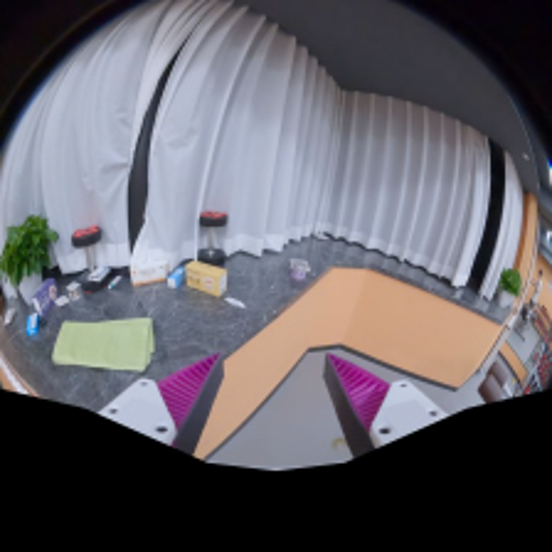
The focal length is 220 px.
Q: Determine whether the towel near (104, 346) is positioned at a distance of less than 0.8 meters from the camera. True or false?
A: true
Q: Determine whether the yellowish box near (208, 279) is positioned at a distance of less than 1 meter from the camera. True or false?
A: true
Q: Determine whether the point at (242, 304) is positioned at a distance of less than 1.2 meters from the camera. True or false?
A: true
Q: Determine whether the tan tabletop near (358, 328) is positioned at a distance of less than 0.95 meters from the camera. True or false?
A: false
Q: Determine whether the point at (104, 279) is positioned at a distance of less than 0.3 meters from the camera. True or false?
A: false
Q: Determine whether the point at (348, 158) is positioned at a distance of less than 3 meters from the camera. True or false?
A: true
